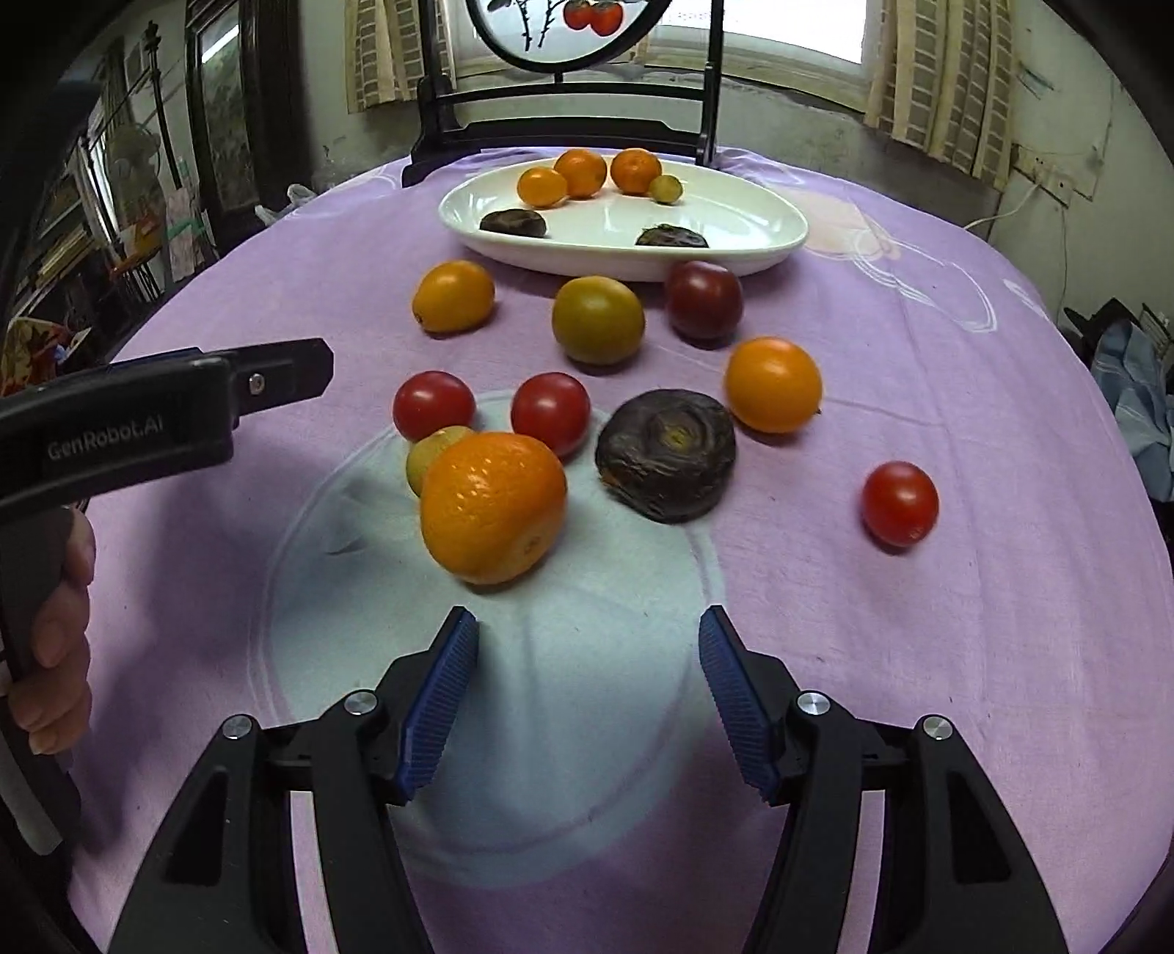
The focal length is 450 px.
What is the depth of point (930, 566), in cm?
13.1
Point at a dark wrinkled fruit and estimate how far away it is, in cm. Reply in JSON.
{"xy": [665, 456], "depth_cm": 13.5}
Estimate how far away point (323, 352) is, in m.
0.116
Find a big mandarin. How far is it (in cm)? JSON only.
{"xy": [492, 507], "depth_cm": 10.7}
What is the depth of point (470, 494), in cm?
10.7
